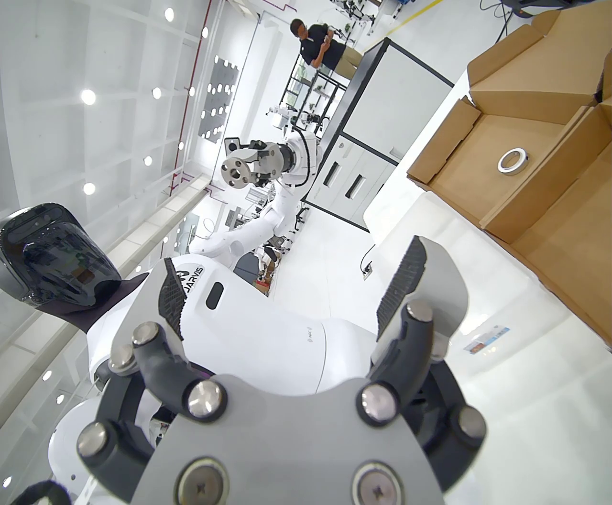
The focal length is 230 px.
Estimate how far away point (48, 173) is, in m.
3.666
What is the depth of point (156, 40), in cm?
455.8
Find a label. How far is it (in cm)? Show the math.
Pixel: (486, 338)
Edges: (467, 351), (505, 326)
Span in the image = sqrt((505 - 467)**2 + (351 - 326)**2) = 45 px
Real span ~ 7.0 cm
Depth = focal length * real span / span in the image = 230 * 7.0 / 45 = 35.8 cm
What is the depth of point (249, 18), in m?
5.541
